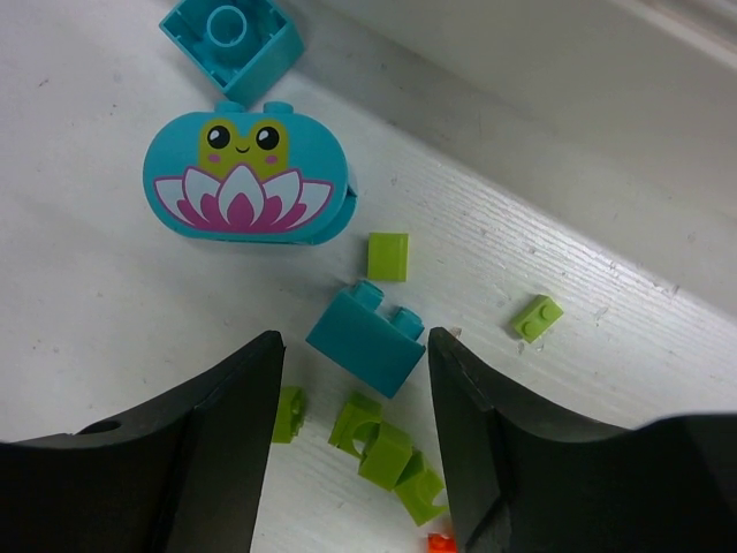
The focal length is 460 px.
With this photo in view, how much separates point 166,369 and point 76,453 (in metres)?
0.133

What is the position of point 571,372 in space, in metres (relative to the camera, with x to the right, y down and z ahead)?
(0.071, 0.033, 0.161)

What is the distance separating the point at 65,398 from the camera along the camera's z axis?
17.4 cm

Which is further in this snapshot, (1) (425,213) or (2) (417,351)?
(1) (425,213)

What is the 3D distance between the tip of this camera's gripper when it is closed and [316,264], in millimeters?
33

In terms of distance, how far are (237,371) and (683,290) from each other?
150 millimetres

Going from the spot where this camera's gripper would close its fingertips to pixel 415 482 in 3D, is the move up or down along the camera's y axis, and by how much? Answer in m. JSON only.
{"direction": "down", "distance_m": 0.048}

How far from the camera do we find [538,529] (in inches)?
2.40

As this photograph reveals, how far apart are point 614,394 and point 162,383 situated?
16.5 cm

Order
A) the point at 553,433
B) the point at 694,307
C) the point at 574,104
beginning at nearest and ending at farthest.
the point at 553,433
the point at 574,104
the point at 694,307

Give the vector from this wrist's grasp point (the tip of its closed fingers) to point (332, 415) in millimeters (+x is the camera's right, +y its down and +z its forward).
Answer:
(-9, 31, 18)

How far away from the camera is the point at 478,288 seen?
16.1cm

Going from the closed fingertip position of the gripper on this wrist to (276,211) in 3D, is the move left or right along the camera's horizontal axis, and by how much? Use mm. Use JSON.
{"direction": "left", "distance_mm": 22}

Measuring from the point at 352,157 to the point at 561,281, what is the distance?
8.6 centimetres

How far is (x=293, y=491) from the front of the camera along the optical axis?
17.0 centimetres

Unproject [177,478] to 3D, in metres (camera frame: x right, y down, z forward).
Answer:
(-0.030, 0.031, 0.071)

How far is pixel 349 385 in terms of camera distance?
16.6 centimetres

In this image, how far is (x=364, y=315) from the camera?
134 millimetres

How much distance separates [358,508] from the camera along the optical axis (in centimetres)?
16.8

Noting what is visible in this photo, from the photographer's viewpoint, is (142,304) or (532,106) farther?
(142,304)

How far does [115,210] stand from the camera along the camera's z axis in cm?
16.9

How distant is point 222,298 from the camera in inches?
6.61

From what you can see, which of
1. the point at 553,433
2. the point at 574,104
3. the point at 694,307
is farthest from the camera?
the point at 694,307

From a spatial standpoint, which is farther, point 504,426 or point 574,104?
point 574,104

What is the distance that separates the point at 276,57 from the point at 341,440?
128 millimetres

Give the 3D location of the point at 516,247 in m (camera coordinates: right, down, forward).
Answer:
(0.051, -0.011, 0.160)

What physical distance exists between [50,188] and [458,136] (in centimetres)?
15.3
